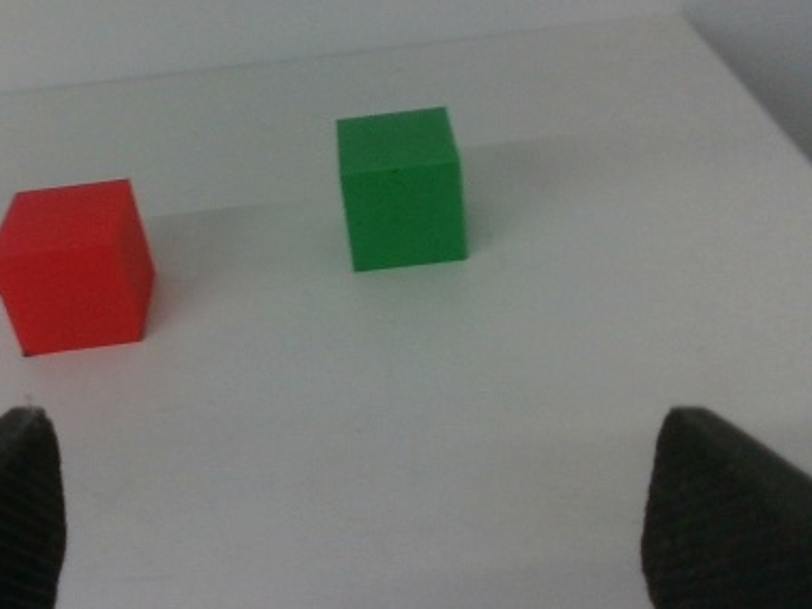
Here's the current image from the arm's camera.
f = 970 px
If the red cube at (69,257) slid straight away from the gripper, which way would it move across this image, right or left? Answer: left
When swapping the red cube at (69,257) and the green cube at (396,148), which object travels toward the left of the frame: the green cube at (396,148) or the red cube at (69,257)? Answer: the green cube
